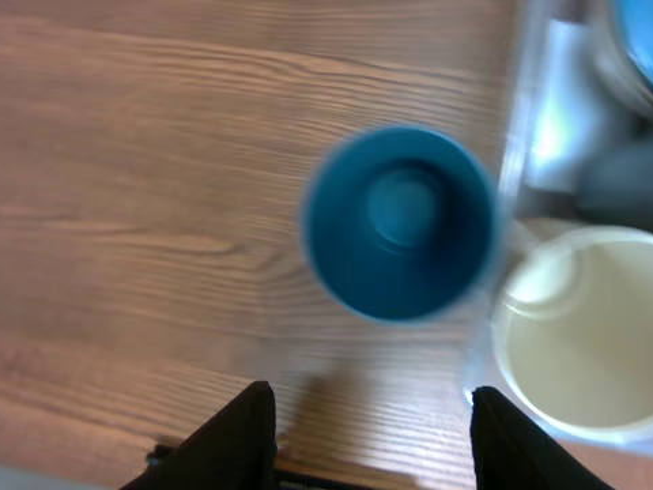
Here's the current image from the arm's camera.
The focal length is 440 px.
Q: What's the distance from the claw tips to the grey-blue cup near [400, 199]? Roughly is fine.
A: 11 inches
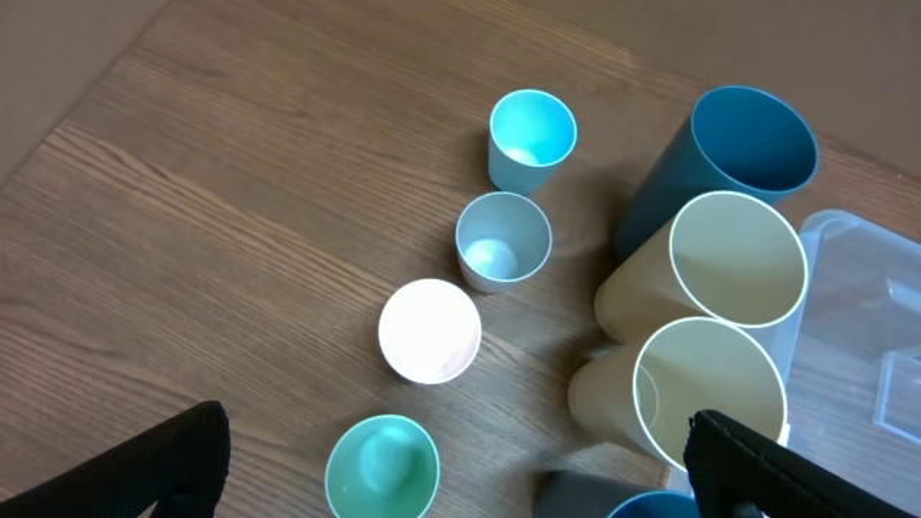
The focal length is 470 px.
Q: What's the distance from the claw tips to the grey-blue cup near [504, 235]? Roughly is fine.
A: 14 inches
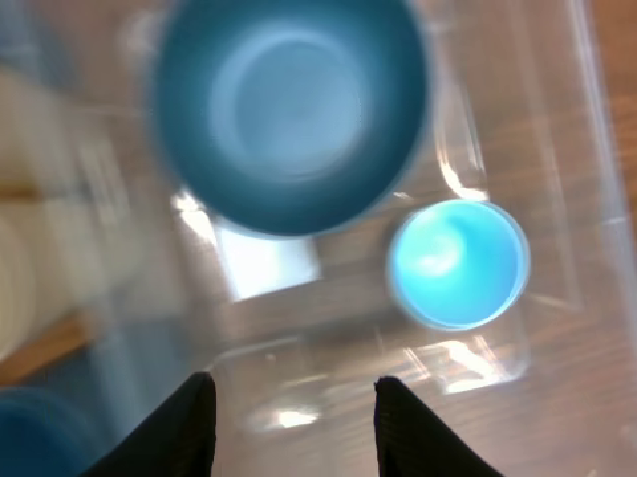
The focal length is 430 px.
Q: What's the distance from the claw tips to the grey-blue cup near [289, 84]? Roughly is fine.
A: 10 inches
